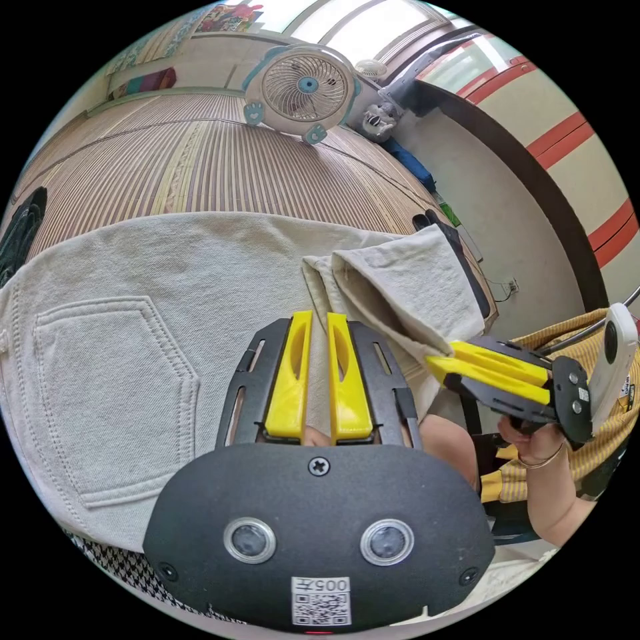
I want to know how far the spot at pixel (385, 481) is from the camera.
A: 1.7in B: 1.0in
A

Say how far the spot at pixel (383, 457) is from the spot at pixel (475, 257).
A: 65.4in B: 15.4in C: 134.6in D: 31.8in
A

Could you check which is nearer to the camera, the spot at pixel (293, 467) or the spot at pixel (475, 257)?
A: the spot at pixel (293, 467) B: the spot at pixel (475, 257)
A

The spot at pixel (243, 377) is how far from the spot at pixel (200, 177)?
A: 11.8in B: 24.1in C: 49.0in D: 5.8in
A

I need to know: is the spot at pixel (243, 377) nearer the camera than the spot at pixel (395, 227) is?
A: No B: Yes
B

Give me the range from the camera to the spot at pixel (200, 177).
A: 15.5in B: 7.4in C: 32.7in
B

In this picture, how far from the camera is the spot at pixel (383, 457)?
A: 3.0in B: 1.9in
B

